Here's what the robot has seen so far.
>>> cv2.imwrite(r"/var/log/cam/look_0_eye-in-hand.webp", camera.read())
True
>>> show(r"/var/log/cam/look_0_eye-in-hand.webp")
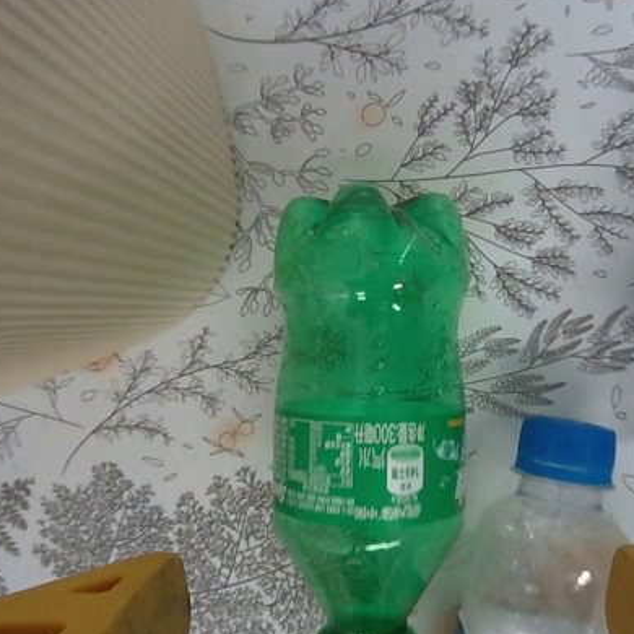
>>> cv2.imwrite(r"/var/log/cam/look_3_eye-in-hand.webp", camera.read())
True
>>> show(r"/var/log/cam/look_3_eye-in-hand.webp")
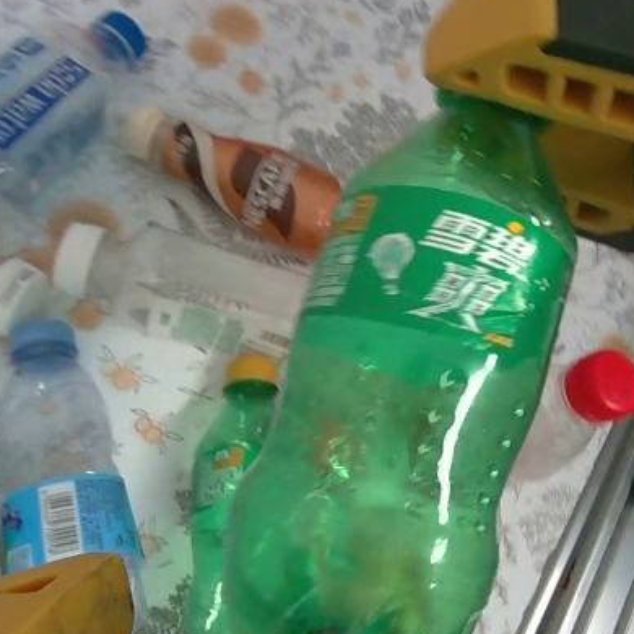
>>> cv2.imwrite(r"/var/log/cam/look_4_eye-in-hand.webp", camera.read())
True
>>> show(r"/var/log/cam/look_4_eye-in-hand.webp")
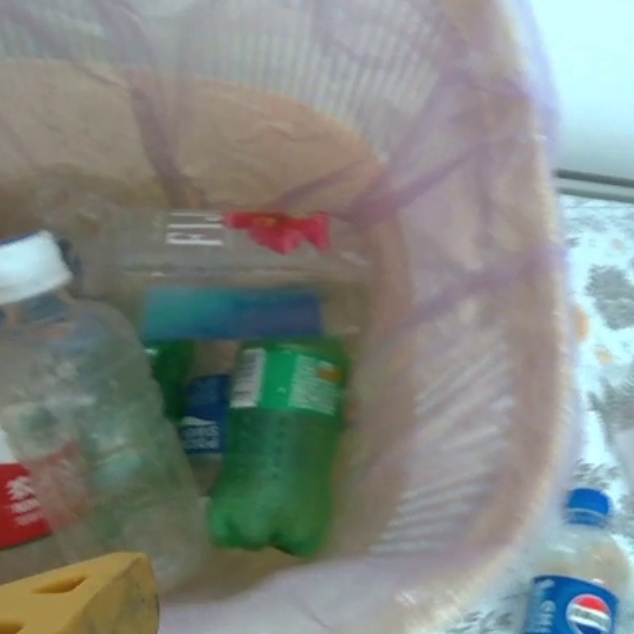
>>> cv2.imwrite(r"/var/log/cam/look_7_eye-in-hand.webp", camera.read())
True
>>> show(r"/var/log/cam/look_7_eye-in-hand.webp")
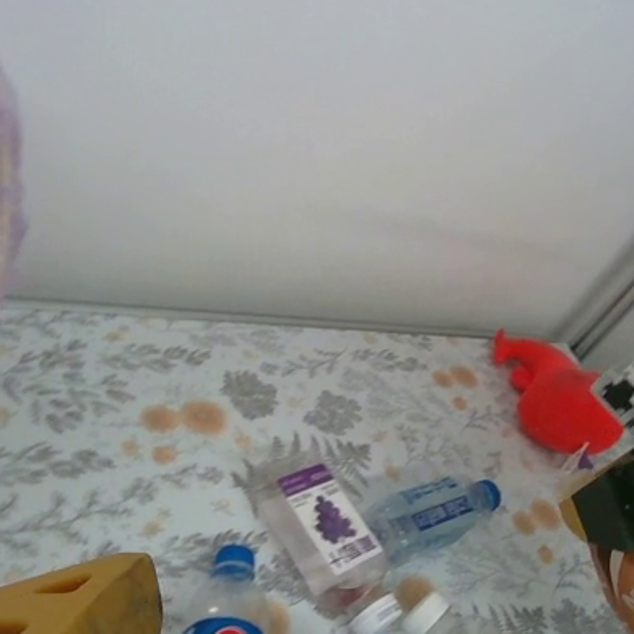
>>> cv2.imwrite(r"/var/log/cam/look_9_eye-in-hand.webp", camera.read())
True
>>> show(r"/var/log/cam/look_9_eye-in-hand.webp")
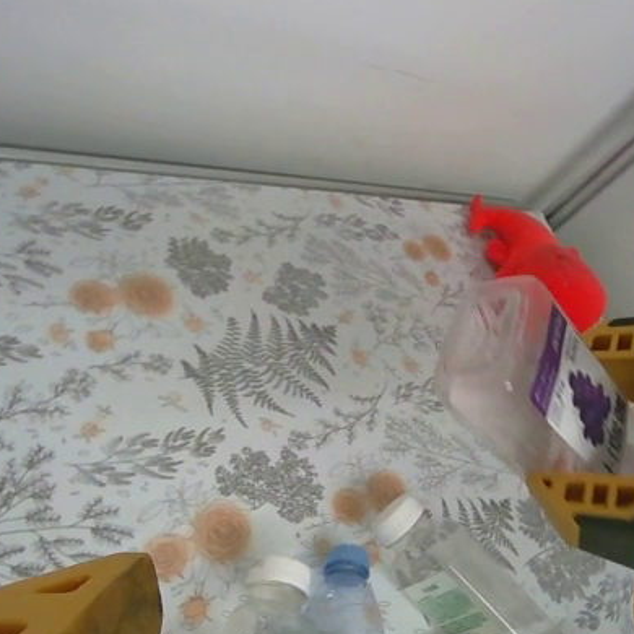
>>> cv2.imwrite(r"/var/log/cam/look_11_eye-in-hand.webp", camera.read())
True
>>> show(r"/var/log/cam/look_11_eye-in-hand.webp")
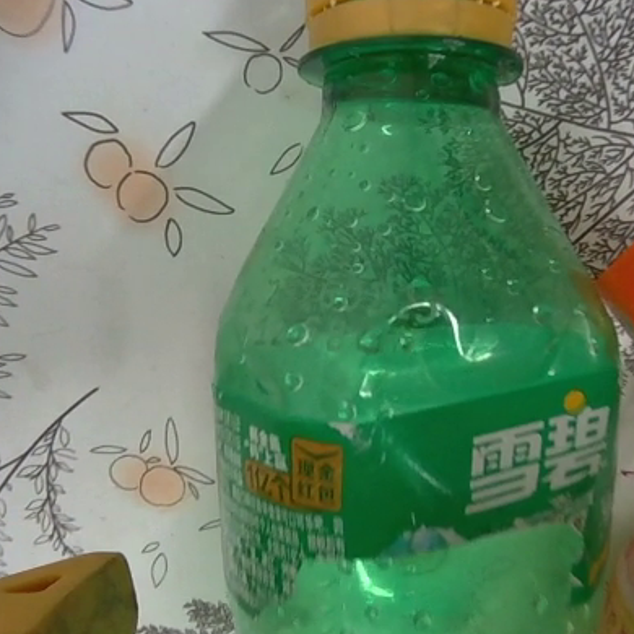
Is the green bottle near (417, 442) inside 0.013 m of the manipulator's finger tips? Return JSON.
{"estimate": false}
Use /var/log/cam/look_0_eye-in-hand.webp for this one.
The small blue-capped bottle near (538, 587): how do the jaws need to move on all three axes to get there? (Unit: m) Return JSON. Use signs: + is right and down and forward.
{"right_m": 0.042, "down_m": 0.072, "forward_m": 0.068}
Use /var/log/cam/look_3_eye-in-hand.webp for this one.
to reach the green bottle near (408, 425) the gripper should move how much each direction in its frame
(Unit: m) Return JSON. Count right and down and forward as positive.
{"right_m": 0.002, "down_m": -0.004, "forward_m": 0.036}
